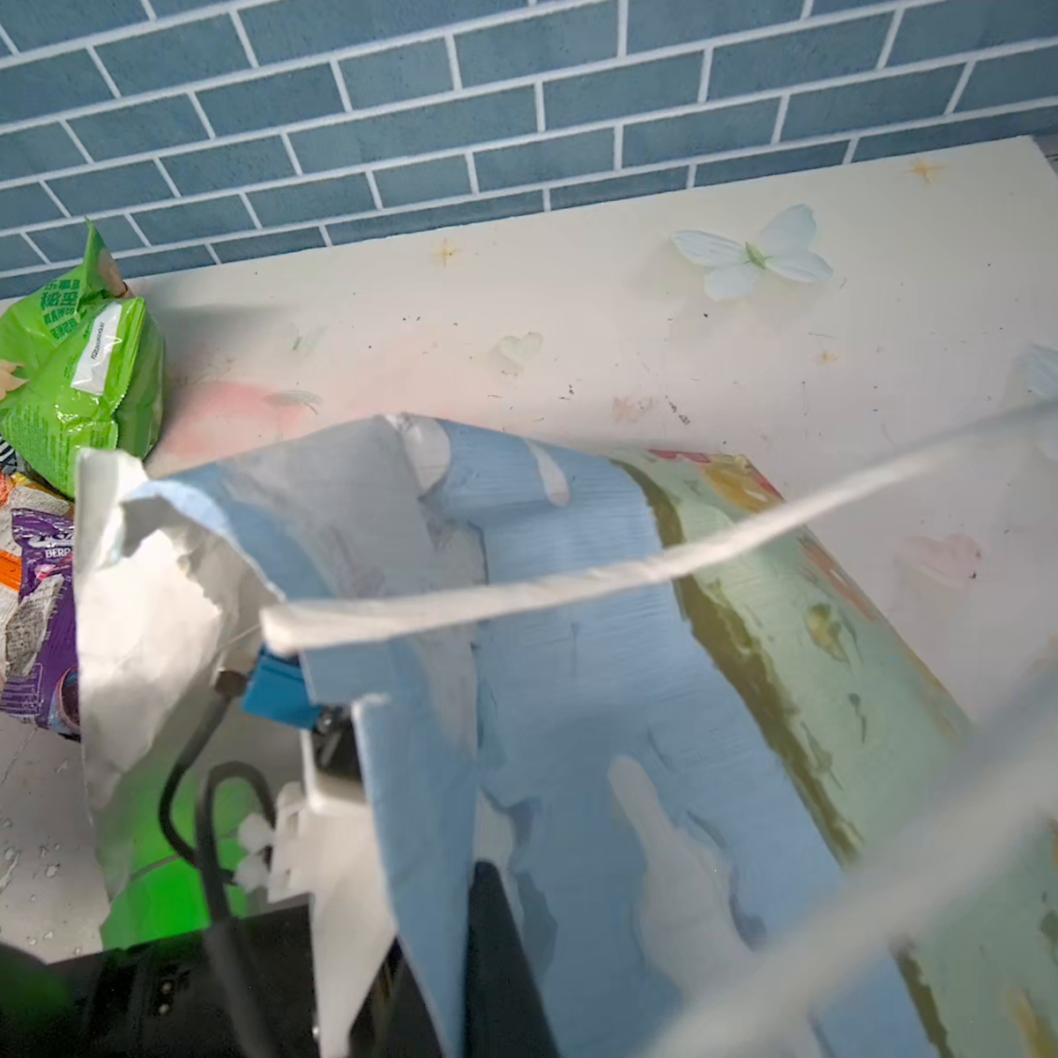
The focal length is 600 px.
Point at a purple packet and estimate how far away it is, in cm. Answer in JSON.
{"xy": [39, 696], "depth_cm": 34.6}
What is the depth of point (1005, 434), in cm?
35.7
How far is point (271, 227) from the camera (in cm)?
58.5
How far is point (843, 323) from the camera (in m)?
0.418
